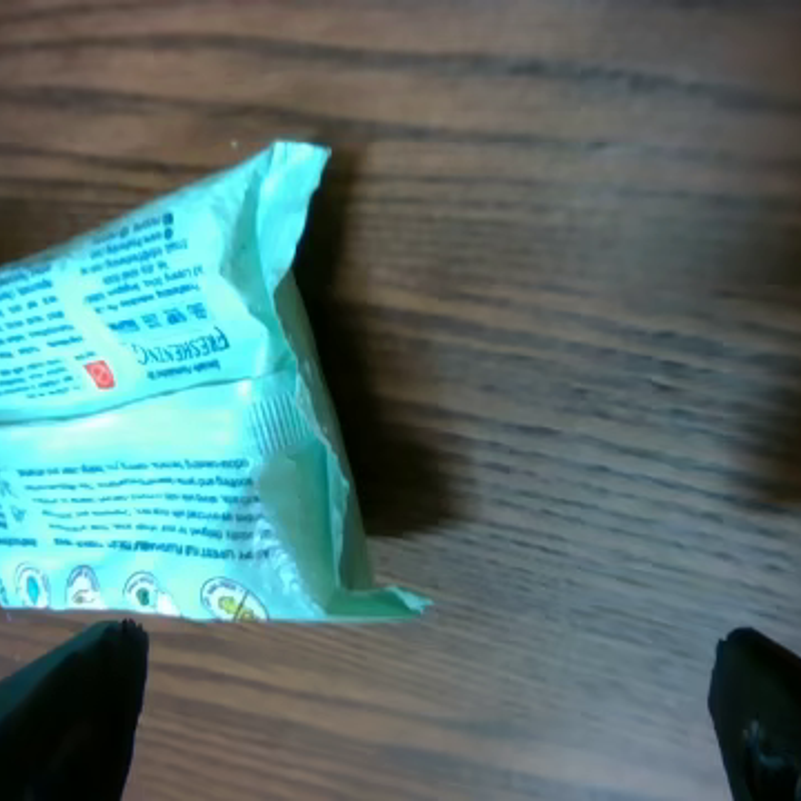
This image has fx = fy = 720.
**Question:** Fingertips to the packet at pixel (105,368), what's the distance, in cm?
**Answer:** approximately 7.0 cm

